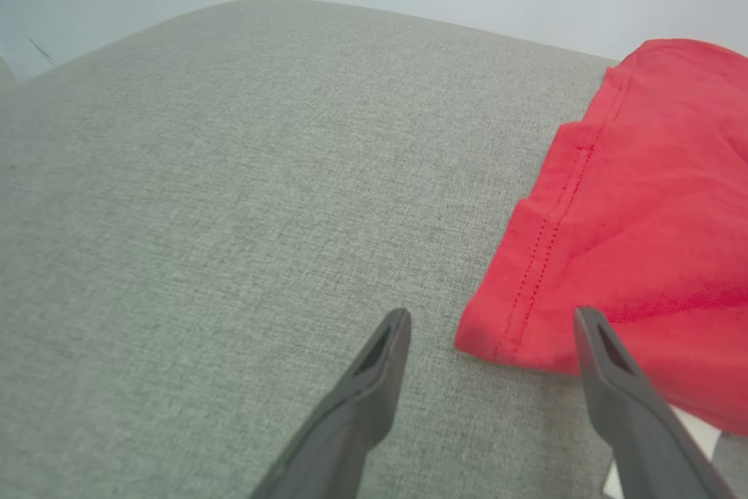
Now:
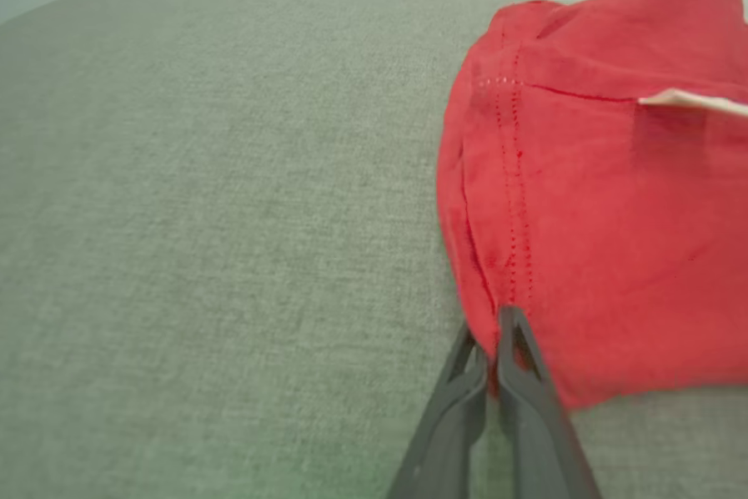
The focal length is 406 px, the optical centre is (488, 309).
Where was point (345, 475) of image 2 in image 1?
[496, 465]
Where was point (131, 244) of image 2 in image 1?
[318, 243]
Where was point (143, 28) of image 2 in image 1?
[305, 51]
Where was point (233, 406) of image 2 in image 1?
[406, 393]
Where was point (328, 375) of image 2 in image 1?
[483, 380]
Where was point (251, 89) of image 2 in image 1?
[408, 124]
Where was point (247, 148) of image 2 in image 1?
[410, 177]
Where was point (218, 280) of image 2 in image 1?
[392, 286]
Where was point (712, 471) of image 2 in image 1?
out of view
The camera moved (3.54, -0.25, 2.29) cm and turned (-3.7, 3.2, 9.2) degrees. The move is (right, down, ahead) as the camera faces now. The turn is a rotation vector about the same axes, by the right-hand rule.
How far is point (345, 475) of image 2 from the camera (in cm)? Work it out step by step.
Same point in image 1: (496, 465)
Lens distortion: small
Without the rotation = (496, 465) rotated by (3.7, -3.2, -9.2) degrees = (496, 434)
Disparity in x = 496 − 345 = 151 px
Pixels from centre = 496 − 488 = 8 px
Depth = (focal length × move right − pixels from centre × move ahead) ÷ disparity = (406 × 3.54 − 8 × 2.29) ÷ 151 = (1437.24 − 18.32) ÷ 151 = 1418.92 ÷ 151 = 9.4 cm
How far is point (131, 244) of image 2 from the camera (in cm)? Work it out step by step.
Same point in image 1: (318, 243)
Lens distortion: too large to triangulate
Depth by eye ≈ 12.0 cm
